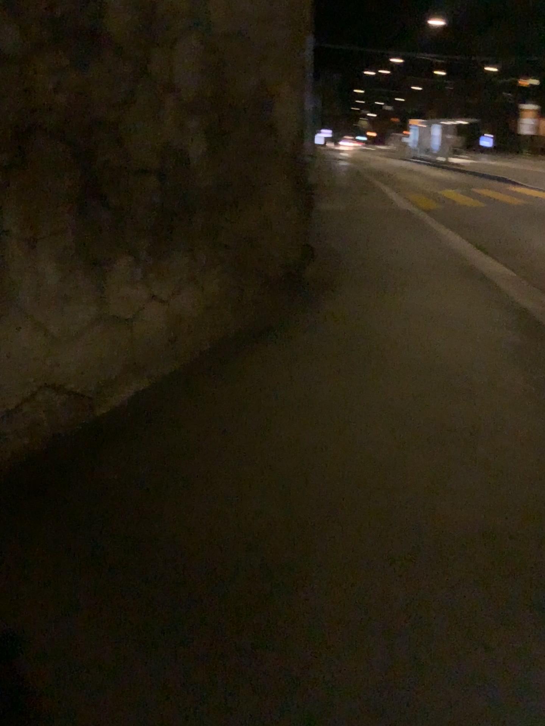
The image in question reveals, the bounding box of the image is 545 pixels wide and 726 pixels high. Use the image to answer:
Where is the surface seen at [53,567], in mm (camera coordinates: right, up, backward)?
(-755, -738, -2088)

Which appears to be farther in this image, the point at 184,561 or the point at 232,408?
the point at 232,408

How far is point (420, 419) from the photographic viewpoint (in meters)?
3.26

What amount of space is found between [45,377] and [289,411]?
1.29 m

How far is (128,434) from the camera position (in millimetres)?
3021

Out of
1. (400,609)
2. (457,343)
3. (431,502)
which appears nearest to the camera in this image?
(400,609)

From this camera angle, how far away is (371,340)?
4.52 metres

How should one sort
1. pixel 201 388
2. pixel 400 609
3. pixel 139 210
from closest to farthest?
pixel 400 609 < pixel 139 210 < pixel 201 388

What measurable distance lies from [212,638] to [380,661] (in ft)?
1.64

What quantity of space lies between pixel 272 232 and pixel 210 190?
962mm

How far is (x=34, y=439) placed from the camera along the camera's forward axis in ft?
9.18

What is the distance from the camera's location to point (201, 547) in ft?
7.25

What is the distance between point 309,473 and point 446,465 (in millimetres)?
657

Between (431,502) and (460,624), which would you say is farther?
(431,502)

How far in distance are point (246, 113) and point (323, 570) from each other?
337cm

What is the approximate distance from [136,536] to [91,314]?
48.5 inches

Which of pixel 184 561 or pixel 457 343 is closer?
pixel 184 561

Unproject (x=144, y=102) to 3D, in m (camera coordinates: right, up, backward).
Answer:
(-0.66, 1.33, -3.15)

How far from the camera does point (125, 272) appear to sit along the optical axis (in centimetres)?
323

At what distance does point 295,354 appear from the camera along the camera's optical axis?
4.20 m

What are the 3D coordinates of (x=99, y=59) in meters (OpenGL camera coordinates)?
(-0.82, 1.41, -2.86)

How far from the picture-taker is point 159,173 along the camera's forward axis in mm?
3383

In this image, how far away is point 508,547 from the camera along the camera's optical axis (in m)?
2.28
